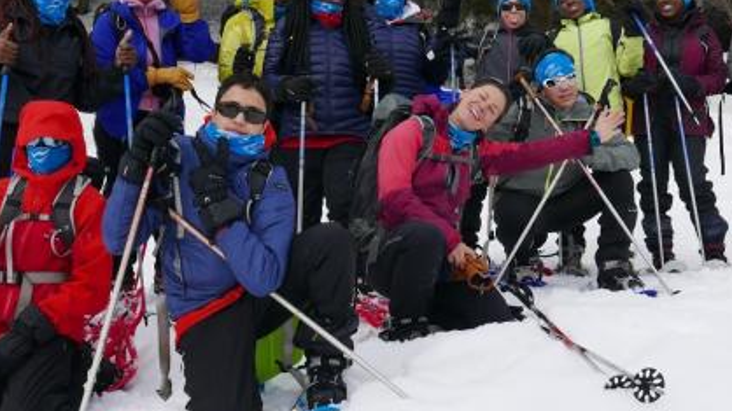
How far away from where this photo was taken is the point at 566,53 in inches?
209

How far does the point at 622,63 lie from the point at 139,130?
3662 mm

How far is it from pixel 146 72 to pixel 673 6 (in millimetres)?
3260

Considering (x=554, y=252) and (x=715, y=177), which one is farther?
(x=715, y=177)

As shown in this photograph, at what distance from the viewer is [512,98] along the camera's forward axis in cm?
505

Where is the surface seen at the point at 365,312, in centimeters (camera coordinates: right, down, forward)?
(0, 56, 480)

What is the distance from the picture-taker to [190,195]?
3.71 meters

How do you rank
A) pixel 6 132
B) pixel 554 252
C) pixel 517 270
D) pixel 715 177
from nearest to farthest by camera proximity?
pixel 6 132 → pixel 517 270 → pixel 554 252 → pixel 715 177

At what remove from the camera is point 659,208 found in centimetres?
590

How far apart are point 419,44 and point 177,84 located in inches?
58.1

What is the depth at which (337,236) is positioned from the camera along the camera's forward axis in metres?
3.73

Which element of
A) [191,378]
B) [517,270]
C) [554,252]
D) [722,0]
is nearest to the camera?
[191,378]

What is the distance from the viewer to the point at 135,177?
3.55 meters

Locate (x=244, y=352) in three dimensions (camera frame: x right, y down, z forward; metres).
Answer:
(-0.48, 0.58, 3.66)

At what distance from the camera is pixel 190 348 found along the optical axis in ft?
12.1

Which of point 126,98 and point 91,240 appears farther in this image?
point 126,98

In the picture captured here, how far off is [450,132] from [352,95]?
82 centimetres

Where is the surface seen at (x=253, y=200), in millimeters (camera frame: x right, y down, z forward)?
(-453, -22, 3725)

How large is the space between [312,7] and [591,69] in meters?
1.89

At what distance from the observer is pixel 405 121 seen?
4398 millimetres

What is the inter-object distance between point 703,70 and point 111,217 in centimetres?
390

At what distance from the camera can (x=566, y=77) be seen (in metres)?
5.20

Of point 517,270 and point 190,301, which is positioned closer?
point 190,301
